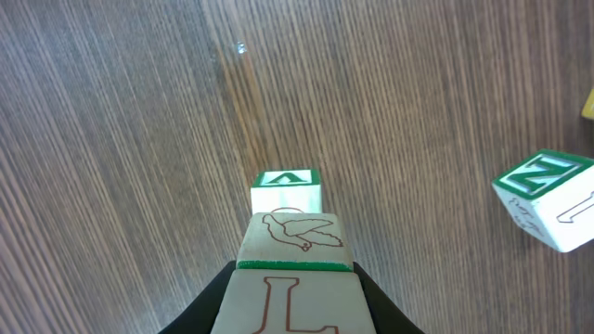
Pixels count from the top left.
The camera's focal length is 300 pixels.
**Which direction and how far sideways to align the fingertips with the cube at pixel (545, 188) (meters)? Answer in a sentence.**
The horizontal offset in the image from the tool tip to the cube at pixel (545, 188) is 0.106 meters right.

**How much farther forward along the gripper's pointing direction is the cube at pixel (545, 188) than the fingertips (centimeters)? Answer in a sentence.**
The cube at pixel (545, 188) lies ahead of the gripper tips, along the gripper axis, by 4.0 centimeters.

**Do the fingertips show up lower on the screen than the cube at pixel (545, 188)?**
Yes.

